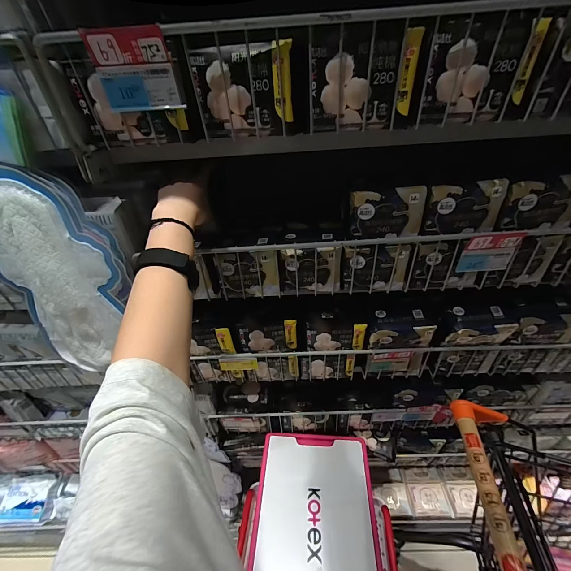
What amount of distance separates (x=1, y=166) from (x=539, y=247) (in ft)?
2.474

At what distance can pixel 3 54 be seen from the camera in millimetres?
288

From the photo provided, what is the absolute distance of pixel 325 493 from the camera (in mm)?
680

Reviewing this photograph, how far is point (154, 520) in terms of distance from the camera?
162mm

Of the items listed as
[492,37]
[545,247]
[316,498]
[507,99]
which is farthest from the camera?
[316,498]

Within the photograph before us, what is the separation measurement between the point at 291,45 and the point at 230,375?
593 mm

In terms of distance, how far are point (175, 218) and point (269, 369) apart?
1.349 ft

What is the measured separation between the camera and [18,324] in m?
0.574

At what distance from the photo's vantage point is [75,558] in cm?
14.1

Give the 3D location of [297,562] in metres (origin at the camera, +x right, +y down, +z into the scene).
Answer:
(0.025, 0.584, 0.589)

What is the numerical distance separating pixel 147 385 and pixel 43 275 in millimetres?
328

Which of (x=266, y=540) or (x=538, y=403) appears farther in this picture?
(x=538, y=403)

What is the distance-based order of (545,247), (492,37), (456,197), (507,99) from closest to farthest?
(492,37)
(507,99)
(456,197)
(545,247)

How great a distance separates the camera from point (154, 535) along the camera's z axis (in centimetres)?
15.8

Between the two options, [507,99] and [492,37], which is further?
[507,99]

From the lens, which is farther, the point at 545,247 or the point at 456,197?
the point at 545,247

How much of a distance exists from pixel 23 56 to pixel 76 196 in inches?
5.85

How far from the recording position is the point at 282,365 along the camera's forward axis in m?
0.615

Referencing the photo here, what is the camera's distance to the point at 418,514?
0.943 meters

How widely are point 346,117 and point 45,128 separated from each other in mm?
357

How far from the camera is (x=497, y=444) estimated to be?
49.0 centimetres

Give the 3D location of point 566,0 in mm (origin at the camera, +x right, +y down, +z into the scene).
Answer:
(261, -264, 259)

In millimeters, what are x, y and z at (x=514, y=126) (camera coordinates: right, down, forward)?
(274, -190, 334)
